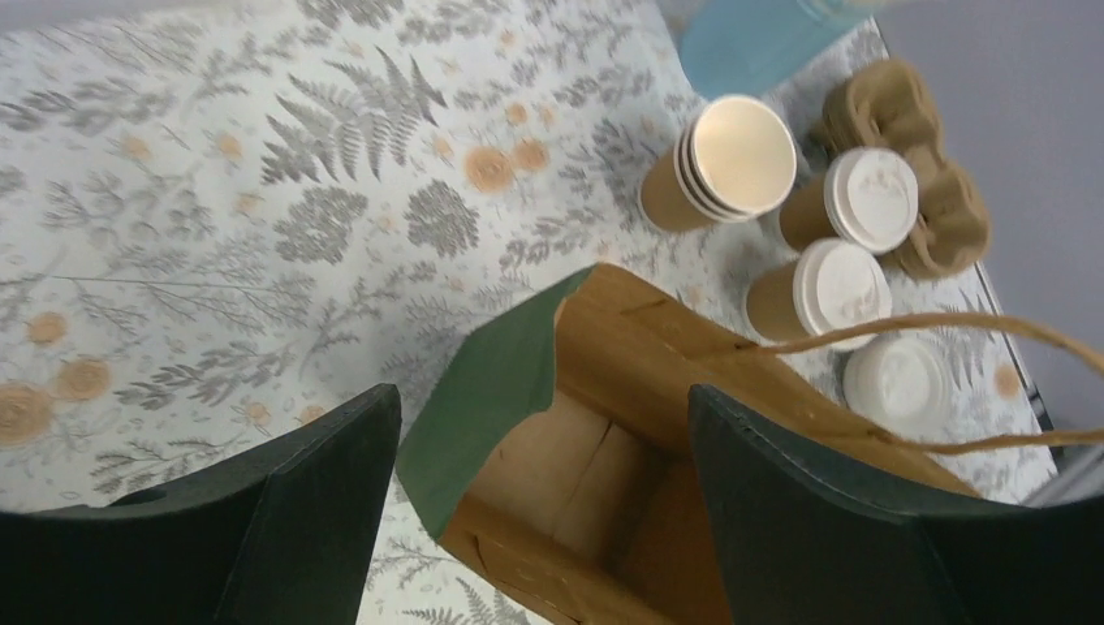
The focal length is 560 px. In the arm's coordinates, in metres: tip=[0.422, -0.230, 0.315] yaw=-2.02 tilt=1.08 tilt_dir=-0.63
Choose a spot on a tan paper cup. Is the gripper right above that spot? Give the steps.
Tan paper cup: at (822, 293)
Spot straight below the gripper: (425, 405)
Error right in the image ≈ 0.285 m
Error up in the image ≈ 0.086 m
Image right, in the arm's axes = (cos(yaw), sin(yaw)) = (cos(-2.02), sin(-2.02)) = (-0.434, -0.901)
Image up, in the arm's axes = (-sin(yaw), cos(yaw)) = (0.901, -0.434)
Move = error right × image right + error up × image up = 0.285 × (-0.434, -0.901) + 0.086 × (0.901, -0.434) = (-0.046, -0.294) m
New position = tip + move = (0.422, -0.230) + (-0.046, -0.294) = (0.376, -0.524) m
Length of the move = √((-0.046)² + (-0.294)²) = 0.298 m
Lined up (within 0.02 m)? 0.298 ≥ 0.02, so no
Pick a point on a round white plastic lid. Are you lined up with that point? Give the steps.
Round white plastic lid: at (871, 189)
Spot straight below the gripper: (425, 405)
Error right in the image ≈ 0.347 m
Error up in the image ≈ 0.181 m
Image right, in the arm's axes = (cos(yaw), sin(yaw)) = (cos(-2.02), sin(-2.02)) = (-0.434, -0.901)
Image up, in the arm's axes = (-sin(yaw), cos(yaw)) = (0.901, -0.434)
Move = error right × image right + error up × image up = 0.347 × (-0.434, -0.901) + 0.181 × (0.901, -0.434) = (0.012, -0.391) m
New position = tip + move = (0.422, -0.230) + (0.012, -0.391) = (0.434, -0.621) m
Length of the move = √(0.012² + (-0.391)²) = 0.391 m
Lined up (within 0.02 m)? 0.391 ≥ 0.02, so no
